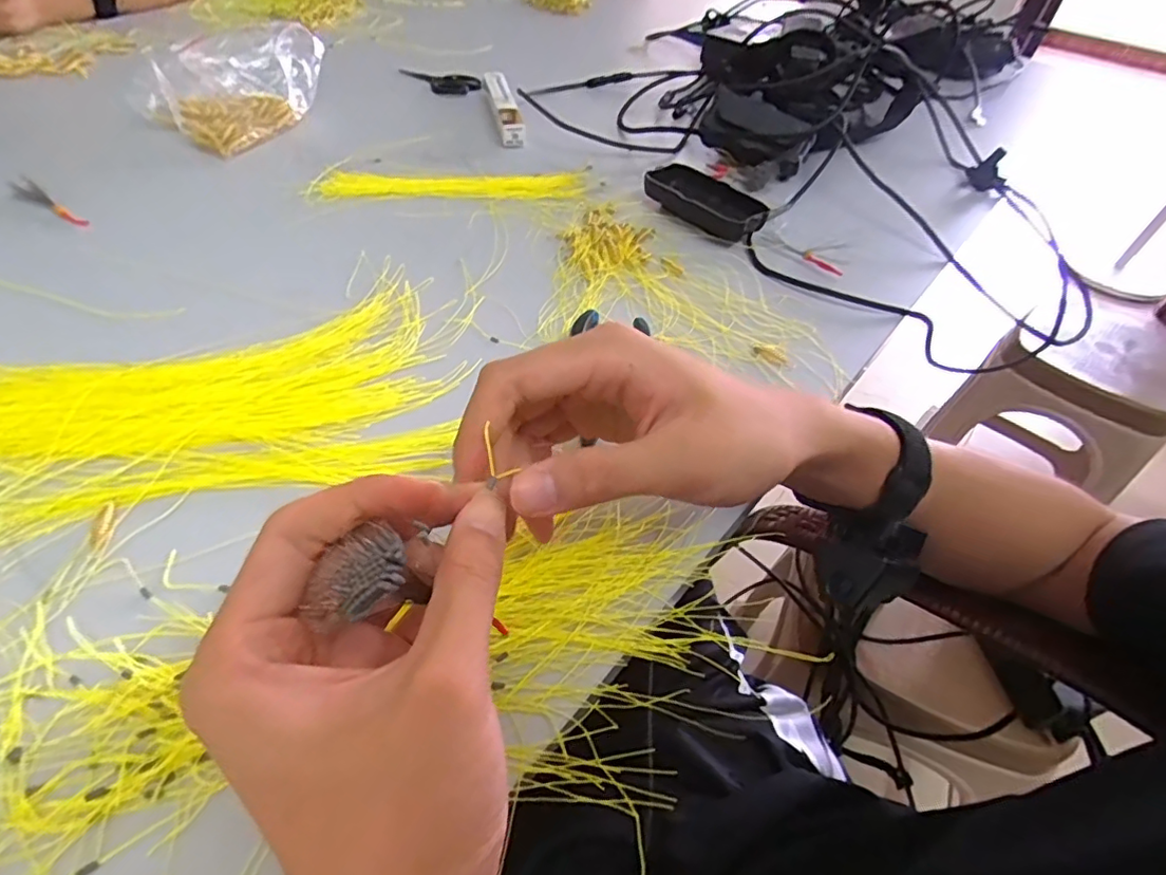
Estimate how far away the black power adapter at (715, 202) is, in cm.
52.0
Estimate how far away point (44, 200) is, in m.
0.445
